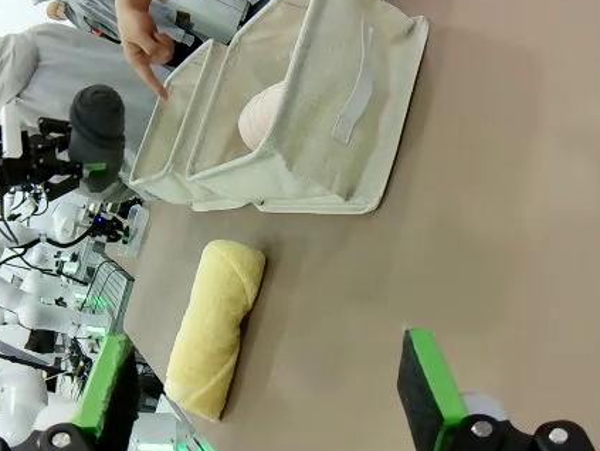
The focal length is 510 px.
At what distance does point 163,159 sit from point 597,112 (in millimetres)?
789

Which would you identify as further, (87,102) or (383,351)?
(87,102)

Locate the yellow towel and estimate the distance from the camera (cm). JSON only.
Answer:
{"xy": [213, 325], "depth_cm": 59.6}

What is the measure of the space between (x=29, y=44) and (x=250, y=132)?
3.441 ft

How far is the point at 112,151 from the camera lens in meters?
0.69

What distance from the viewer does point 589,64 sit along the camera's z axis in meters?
0.31

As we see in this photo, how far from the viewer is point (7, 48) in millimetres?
1243

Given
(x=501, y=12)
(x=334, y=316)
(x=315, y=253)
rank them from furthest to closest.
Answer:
(x=315, y=253)
(x=334, y=316)
(x=501, y=12)

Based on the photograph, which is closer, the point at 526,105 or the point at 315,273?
the point at 526,105

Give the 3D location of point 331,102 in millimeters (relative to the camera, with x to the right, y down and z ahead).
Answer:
(28, -106, 438)

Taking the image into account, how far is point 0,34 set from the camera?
430.9cm

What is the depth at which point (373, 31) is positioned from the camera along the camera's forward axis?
475mm

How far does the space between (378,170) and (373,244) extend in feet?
0.22

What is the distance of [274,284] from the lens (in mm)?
608

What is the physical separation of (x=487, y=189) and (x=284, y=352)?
0.28 meters

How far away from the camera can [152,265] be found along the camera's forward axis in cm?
111.3

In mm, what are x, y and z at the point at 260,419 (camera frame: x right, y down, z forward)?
(-42, 214, 540)

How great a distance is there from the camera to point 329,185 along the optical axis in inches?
17.93
